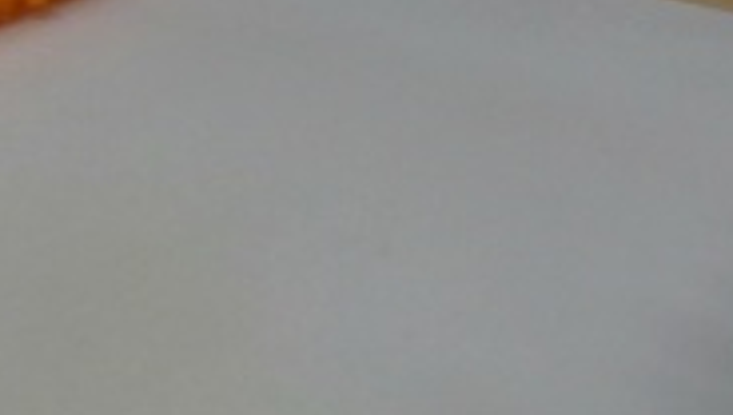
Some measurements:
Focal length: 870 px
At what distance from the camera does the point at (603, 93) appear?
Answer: ~35.9 centimeters
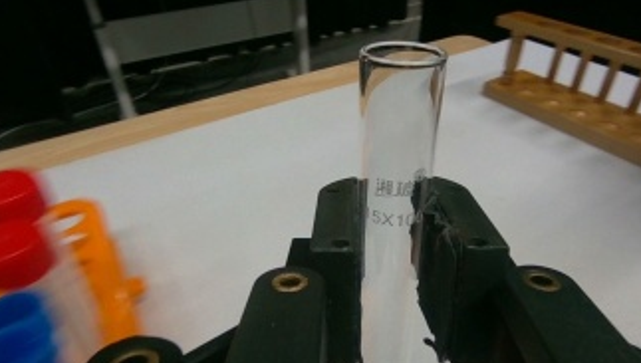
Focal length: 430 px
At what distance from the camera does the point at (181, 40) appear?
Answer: ~169.0 centimeters
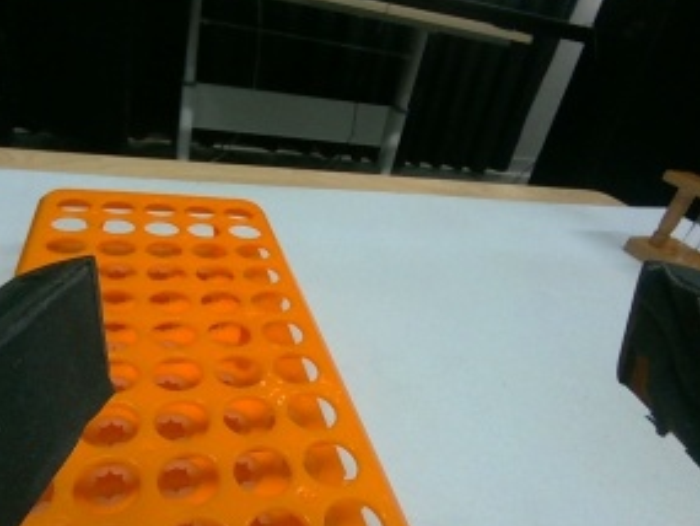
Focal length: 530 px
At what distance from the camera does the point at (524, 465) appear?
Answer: ~26.0 centimeters
